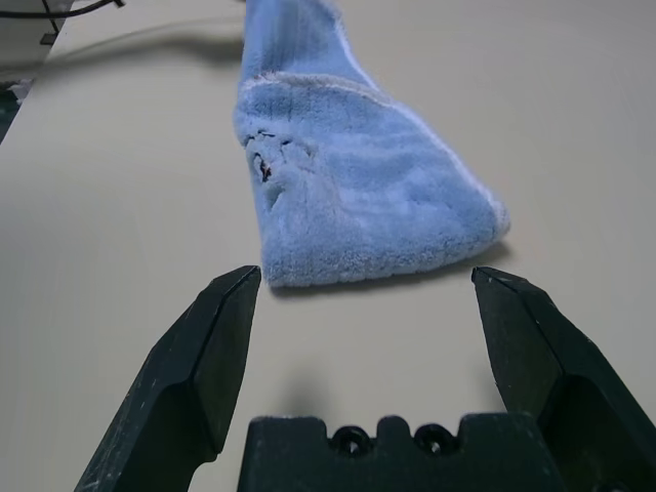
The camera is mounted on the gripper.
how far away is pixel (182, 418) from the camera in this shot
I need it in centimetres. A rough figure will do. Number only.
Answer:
7
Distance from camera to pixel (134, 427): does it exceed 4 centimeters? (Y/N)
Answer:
Y
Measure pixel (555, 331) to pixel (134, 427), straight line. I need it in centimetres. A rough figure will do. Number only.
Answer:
8
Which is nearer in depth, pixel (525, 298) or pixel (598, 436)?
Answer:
pixel (598, 436)
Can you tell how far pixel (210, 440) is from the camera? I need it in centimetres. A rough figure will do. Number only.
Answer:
8
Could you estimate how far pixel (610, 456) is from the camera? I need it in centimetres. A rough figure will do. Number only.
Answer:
6
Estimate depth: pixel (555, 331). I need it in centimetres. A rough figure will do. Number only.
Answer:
8
